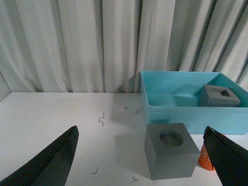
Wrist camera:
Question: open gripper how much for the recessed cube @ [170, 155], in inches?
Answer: 4.6 inches wide.

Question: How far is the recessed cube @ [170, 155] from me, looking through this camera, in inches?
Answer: Maybe 11.4 inches.

